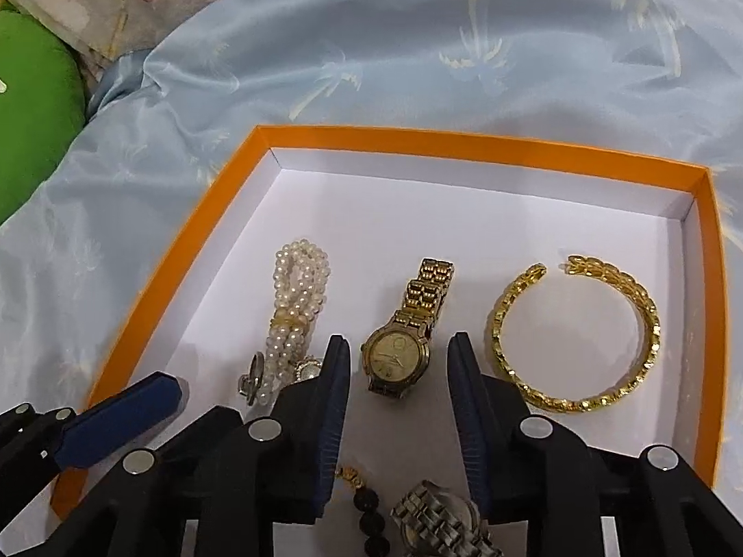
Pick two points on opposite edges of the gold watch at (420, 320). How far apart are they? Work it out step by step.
Physical size ≈ 5.1 cm
Edges: (371, 390), (452, 275)
Size in the image = √((452 - 371)² + (390 - 275)²) = 141 px
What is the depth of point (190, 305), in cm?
17.6
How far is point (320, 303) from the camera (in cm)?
16.7
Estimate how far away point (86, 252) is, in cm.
22.4
